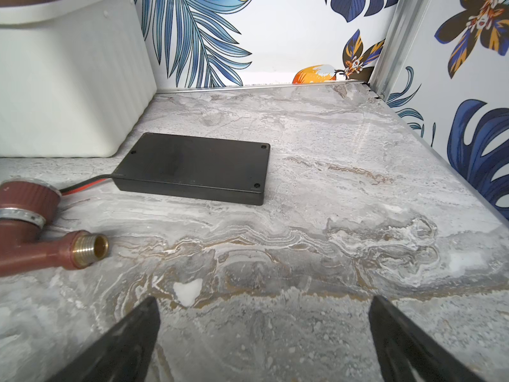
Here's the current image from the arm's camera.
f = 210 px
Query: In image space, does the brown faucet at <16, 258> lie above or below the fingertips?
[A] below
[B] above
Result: [B]
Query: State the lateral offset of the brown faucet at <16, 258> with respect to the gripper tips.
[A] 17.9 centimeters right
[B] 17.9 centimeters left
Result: [B]
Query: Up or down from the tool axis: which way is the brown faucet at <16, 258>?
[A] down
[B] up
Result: [A]
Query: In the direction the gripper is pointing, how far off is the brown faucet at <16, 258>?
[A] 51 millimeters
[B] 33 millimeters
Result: [A]
